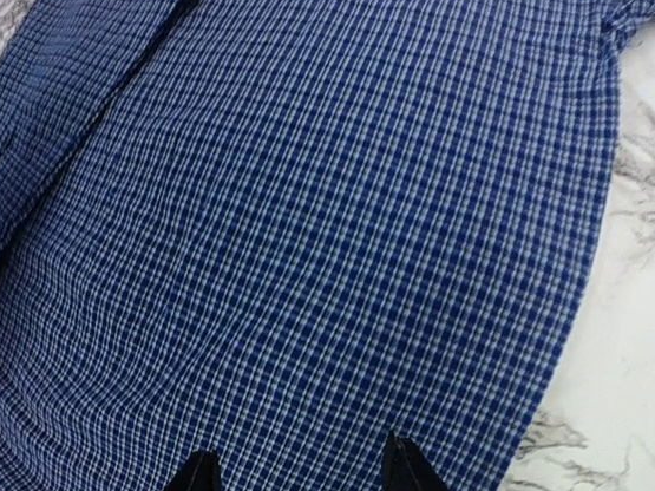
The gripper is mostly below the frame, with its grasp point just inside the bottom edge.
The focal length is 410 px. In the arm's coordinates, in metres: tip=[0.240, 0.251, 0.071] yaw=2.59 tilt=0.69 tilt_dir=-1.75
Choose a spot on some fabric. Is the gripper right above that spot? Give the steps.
Fabric: pixel (287, 220)
Where the gripper would land: (334, 423)
Offset right in the image ≈ -0.019 m
Offset up in the image ≈ 0.084 m
Image right, in the arm's axes = (cos(yaw), sin(yaw)) = (cos(2.59), sin(2.59)) = (-0.852, 0.524)
Image up, in the arm's axes = (-sin(yaw), cos(yaw)) = (-0.524, -0.852)
Move = offset right × image right + offset up × image up = -0.019 × (-0.852, 0.524) + 0.084 × (-0.524, -0.852) = (-0.028, -0.082) m
Goal = tip + move = (0.240, 0.251) + (-0.028, -0.082) = (0.212, 0.169) m
Distance to move = √((-0.028)² + (-0.082)²) = 0.087 m
Lined up (within 0.02 m)? 0.087 ≥ 0.02, so no
